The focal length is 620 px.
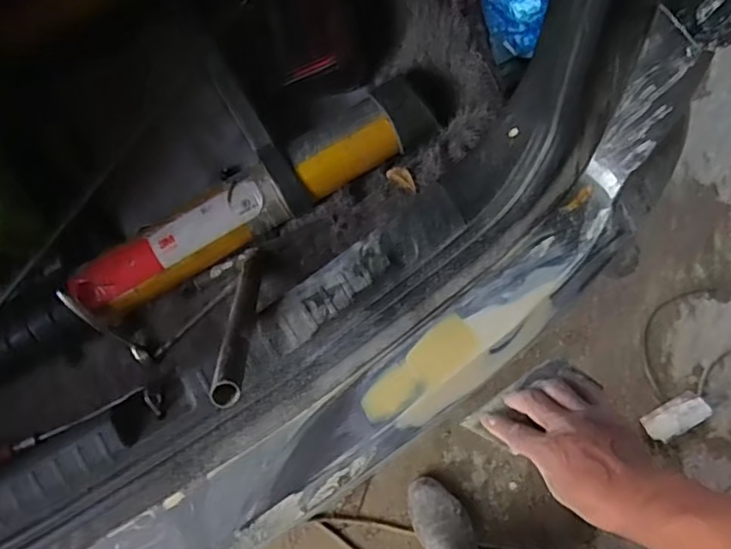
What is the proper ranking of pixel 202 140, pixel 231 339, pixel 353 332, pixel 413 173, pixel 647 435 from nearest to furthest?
pixel 231 339
pixel 353 332
pixel 413 173
pixel 202 140
pixel 647 435

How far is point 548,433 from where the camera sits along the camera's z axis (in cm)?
56.7

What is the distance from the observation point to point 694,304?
4.278ft

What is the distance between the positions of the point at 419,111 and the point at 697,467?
0.985 metres

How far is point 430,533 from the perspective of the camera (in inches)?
46.91

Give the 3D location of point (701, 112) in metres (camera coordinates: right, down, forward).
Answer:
(0.743, -0.358, 1.362)

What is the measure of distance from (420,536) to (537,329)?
0.684 m

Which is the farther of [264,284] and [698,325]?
[698,325]

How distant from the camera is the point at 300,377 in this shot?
628 mm

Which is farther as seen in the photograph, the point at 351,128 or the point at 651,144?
the point at 351,128

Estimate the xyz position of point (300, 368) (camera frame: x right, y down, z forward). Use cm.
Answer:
(-6.7, 9.7, 63.3)

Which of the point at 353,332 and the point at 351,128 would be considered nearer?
the point at 353,332

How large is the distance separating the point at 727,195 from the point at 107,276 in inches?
50.33

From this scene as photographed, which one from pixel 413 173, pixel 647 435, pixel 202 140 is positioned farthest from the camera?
pixel 647 435

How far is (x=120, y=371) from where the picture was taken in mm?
747

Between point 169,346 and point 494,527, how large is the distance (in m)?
0.810

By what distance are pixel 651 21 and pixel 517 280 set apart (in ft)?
0.923

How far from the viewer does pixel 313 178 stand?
29.38 inches

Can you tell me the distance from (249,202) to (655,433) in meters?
0.956

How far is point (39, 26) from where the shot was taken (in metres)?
0.796

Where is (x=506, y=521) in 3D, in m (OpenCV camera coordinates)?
(0.284, 0.496, 1.237)

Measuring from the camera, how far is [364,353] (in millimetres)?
663

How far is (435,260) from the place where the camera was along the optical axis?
0.653m
